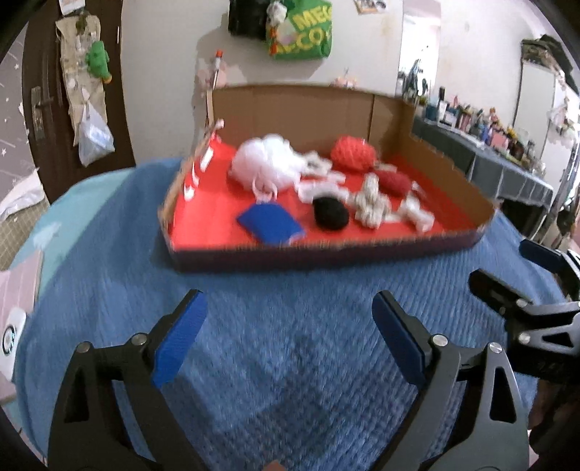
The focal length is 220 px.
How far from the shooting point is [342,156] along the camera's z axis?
0.336 meters

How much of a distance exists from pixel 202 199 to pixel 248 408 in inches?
8.37

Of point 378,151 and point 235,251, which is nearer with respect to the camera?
point 235,251

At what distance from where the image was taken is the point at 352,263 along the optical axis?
0.686 feet

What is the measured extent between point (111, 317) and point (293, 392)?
0.160 metres

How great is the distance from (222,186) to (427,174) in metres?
0.319

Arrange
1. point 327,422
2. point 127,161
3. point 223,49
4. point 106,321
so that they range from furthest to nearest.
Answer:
point 127,161 > point 223,49 > point 106,321 > point 327,422

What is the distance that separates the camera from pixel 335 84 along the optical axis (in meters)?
1.027

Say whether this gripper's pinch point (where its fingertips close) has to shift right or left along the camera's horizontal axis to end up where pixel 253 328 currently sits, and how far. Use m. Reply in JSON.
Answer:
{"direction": "left", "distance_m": 0.026}

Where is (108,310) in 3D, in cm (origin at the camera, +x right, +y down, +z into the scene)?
(-15.8, 7.0, 14.1)

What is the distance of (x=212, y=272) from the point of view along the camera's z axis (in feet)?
0.634

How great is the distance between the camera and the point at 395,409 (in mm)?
104

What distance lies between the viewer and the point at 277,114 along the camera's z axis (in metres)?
0.344

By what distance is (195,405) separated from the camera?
0.343 ft

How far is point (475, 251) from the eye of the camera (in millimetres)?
225

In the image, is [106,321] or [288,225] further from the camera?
[288,225]

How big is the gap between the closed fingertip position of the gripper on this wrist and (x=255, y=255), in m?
0.059

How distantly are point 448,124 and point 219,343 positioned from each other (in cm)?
149.5

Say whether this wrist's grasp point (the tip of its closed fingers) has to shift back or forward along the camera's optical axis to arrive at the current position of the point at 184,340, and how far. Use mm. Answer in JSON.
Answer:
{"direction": "back", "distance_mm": 50}

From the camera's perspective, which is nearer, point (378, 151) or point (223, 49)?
point (378, 151)

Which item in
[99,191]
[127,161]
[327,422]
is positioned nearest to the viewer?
[327,422]

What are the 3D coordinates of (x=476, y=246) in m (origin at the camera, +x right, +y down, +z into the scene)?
(0.267, 0.022, 0.232)

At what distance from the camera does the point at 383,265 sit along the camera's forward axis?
208mm

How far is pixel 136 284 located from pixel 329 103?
38.2 cm

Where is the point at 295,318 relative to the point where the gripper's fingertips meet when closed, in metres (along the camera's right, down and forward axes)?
(0.006, 0.033, 0.035)

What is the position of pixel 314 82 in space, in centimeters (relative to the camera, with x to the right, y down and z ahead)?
(15.0, -83.7, 105.4)

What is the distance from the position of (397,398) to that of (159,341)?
15.4cm
